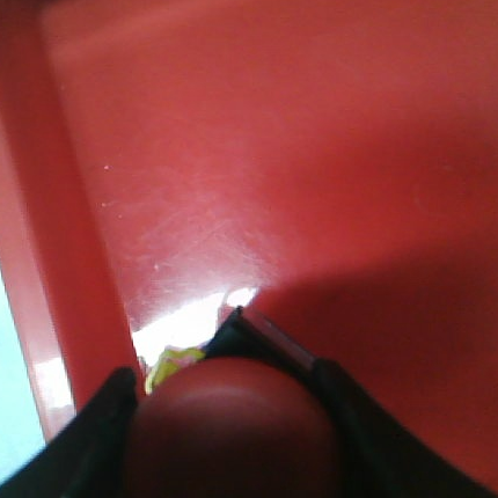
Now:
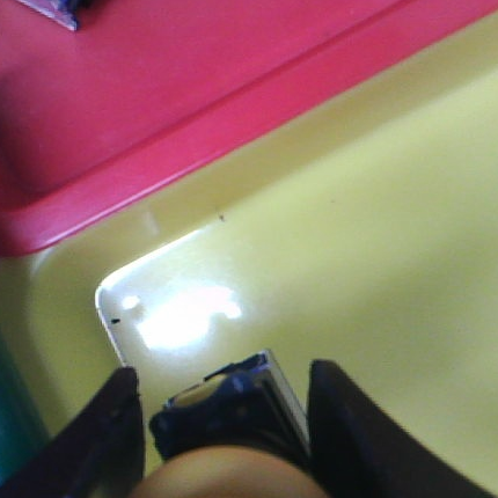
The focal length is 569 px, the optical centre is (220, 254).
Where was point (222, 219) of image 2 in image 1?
out of view
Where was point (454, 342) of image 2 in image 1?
out of view
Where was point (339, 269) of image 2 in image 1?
out of view
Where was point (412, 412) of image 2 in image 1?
out of view
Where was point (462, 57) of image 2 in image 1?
out of view
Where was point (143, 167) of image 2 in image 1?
out of view
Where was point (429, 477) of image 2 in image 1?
on the gripper
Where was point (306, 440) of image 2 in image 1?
on the gripper
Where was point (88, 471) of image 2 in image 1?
on the gripper
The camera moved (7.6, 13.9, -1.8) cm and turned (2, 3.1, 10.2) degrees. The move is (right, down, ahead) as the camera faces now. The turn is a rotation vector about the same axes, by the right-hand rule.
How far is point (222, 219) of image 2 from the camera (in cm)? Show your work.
Same point in image 1: out of view, so can't triangulate
Estimated depth ~ 20.1 cm
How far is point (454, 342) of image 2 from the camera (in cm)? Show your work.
Same point in image 1: out of view, so can't triangulate
Estimated depth ~ 19.3 cm
